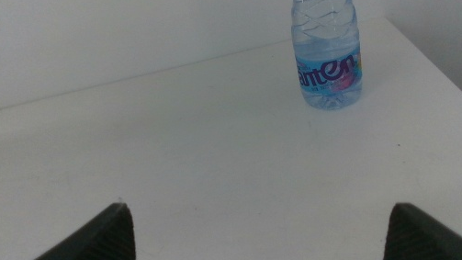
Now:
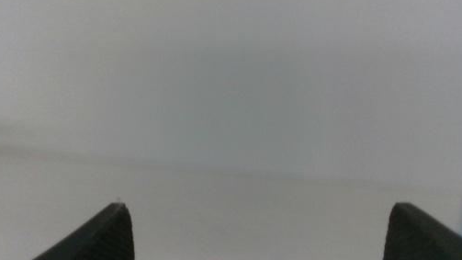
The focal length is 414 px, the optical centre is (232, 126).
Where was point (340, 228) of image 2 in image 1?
[219, 89]
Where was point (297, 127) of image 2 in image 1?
[159, 16]
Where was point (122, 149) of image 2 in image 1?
[3, 91]
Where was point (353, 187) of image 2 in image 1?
[226, 56]
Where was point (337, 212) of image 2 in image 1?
[215, 79]
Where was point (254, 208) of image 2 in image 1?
[144, 99]
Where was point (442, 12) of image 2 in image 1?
out of view
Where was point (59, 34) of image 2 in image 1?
out of view
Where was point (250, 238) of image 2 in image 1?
[145, 122]
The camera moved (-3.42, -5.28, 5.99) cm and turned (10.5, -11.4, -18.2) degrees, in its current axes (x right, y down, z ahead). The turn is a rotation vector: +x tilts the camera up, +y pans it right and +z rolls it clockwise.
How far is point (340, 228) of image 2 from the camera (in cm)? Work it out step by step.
In image 1: (219, 89)
Lens distortion: small
With the camera's turn undone = (219, 89) rotated by (-10.5, 11.4, 18.2) degrees = (301, 175)
Disparity in y = 175 - 228 = -53 px
Pixels from centre = 175 - 126 = 49 px
Depth = (focal length · move down - pixels from centre · move ahead) / disparity = (414 · (-5.28) - 49 · 5.99) / (-53) = (-2185.92 - 293.51) / (-53) = -2479.43 / (-53) = 46.8 cm
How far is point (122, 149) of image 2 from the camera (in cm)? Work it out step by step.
In image 1: (3, 91)
Lens distortion: small
With the camera's turn undone = (3, 91) rotated by (-10.5, 11.4, 18.2) degrees = (110, 115)
Disparity in y = 115 - 149 = -34 px
Pixels from centre = 115 - 126 = -11 px
Depth = (focal length · move down - pixels from centre · move ahead) / disparity = (414 · (-5.28) - (-11) · 5.99) / (-34) = (-2185.92 - (-65.89)) / (-34) = -2120.03 / (-34) = 62.4 cm
